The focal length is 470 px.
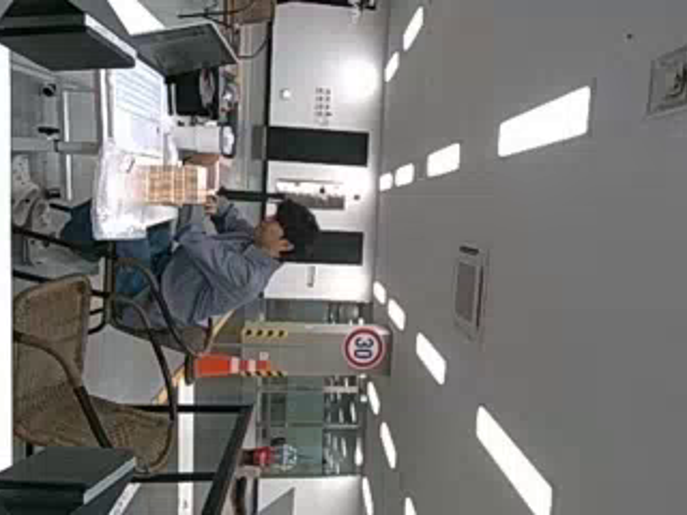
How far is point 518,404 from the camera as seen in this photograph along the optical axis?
11.079ft

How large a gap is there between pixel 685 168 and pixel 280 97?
6858mm

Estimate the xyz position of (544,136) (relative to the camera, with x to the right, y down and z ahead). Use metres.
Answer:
(1.360, -0.822, 3.065)

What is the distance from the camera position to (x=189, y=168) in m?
1.294

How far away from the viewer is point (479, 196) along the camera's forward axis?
4.208m

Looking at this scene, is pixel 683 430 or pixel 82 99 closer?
pixel 683 430

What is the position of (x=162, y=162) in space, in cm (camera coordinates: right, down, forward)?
(-55.3, -29.4, 146.0)

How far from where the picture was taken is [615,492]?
2297mm

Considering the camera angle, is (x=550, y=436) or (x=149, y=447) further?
(x=550, y=436)

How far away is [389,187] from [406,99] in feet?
4.837

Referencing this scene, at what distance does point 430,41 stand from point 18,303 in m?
5.900

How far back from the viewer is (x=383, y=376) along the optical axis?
26.535ft

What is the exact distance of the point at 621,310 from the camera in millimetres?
2273

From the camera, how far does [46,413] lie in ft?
4.594

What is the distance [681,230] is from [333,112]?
22.063ft

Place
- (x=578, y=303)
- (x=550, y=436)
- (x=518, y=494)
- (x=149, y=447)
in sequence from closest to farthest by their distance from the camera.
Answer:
(x=149, y=447)
(x=578, y=303)
(x=550, y=436)
(x=518, y=494)

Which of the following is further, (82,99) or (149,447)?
(82,99)

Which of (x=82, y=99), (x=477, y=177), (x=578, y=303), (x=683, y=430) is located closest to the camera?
(x=683, y=430)

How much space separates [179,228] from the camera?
1.816 m

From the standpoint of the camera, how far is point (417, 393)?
623.0 cm

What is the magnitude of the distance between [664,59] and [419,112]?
4.543m

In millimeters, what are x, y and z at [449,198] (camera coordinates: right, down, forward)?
(1170, -648, 5052)

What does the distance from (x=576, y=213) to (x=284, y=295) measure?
21.042 ft
